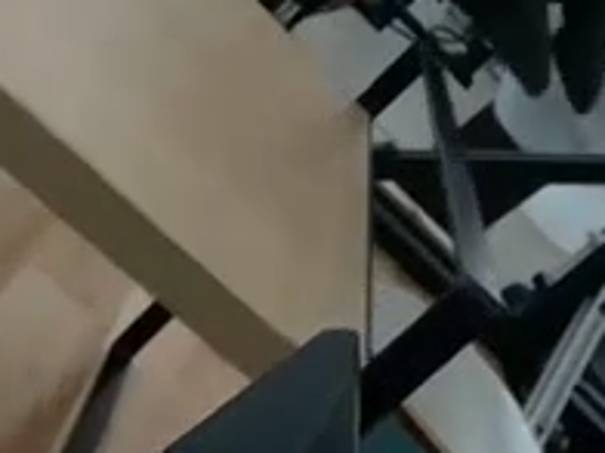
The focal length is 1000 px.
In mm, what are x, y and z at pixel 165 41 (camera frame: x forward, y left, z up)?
(264, 35, 48)

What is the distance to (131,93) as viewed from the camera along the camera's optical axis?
0.731 feet

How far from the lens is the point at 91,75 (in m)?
0.215

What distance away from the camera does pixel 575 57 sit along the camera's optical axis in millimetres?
476

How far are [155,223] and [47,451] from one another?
193 mm

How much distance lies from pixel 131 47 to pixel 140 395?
0.214 meters

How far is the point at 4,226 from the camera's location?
1.411ft

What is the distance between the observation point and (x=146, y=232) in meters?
0.193

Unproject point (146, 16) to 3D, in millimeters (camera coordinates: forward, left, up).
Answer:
(266, 40, 55)

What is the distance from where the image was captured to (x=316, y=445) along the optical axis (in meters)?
0.080

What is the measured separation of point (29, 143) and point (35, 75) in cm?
1.6

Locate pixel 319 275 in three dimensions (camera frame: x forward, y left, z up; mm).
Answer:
(235, -5, -11)

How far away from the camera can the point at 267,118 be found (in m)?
0.284

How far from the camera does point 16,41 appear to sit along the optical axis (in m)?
0.199

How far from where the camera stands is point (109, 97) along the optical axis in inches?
8.44

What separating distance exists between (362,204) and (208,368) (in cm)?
20.3

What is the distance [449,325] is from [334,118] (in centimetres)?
16.5
